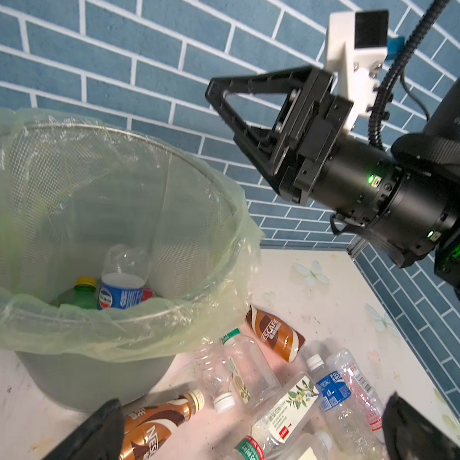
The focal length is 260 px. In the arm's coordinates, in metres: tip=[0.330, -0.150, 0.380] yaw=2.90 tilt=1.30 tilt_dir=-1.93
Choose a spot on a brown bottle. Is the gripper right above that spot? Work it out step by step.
Brown bottle: pixel (153, 423)
Where the gripper would land: below the picture
Error right in the picture ≈ -0.002 m
Error up in the picture ≈ 0.081 m
Picture right, in the arm's axes = (cos(yaw), sin(yaw)) = (cos(2.90), sin(2.90)) = (-0.971, 0.239)
Picture up, in the arm's axes = (-sin(yaw), cos(yaw)) = (-0.239, -0.971)
Move = error right × picture right + error up × picture up = -0.002 × (-0.971, 0.239) + 0.081 × (-0.239, -0.971) = (-0.017, -0.079) m
Goal = tip + move = (0.330, -0.150) + (-0.017, -0.079) = (0.313, -0.229) m
Distance to move = √((-0.017)² + (-0.079)²) = 0.081 m
Lined up (within 0.02 m)? 0.081 ≥ 0.02, so no
